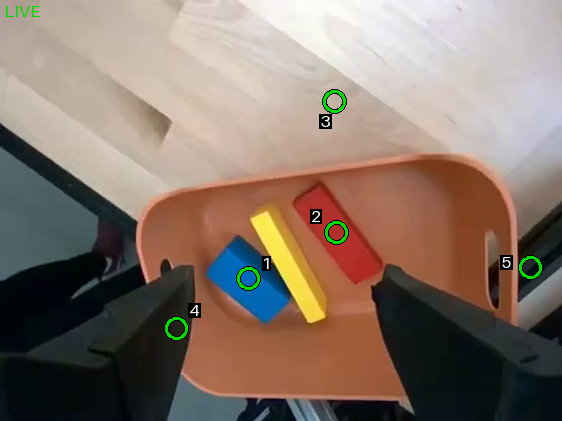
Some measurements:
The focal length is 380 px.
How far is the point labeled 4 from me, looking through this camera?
around 3 inches
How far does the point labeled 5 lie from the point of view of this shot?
around 10 inches
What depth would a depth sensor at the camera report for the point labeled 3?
around 10 inches
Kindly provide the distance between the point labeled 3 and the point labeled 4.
around 8 inches
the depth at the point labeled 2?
around 11 inches
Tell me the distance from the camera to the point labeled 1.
around 11 inches
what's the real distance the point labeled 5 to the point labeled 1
around 7 inches
